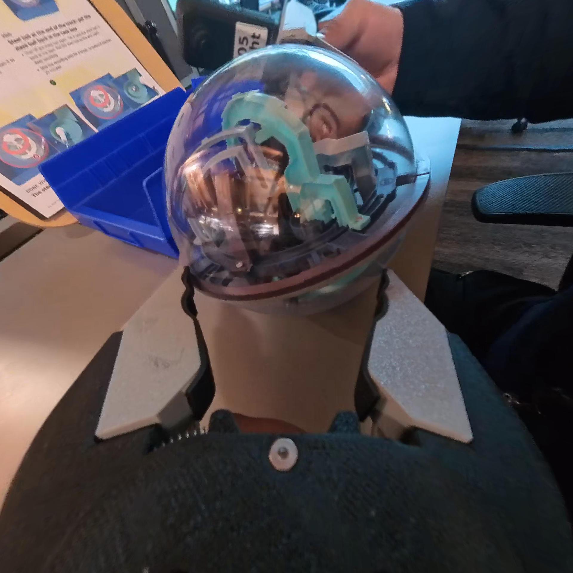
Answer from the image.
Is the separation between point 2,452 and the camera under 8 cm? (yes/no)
no
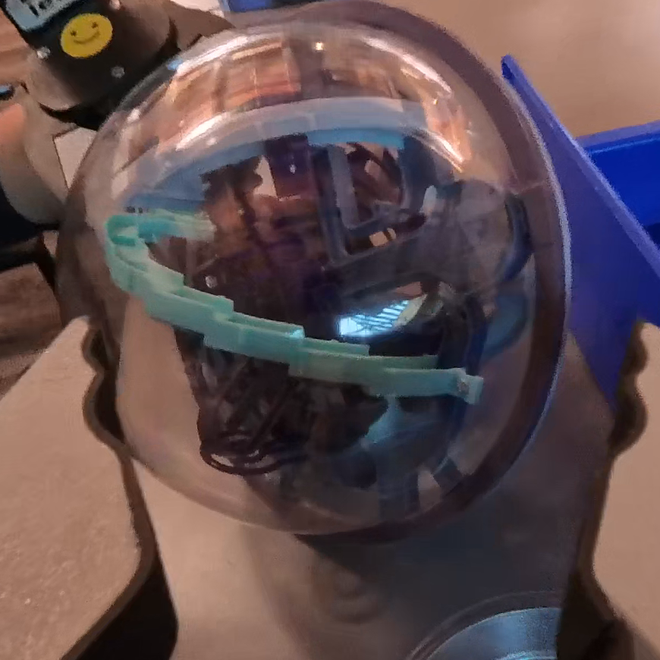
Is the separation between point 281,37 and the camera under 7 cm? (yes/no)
no
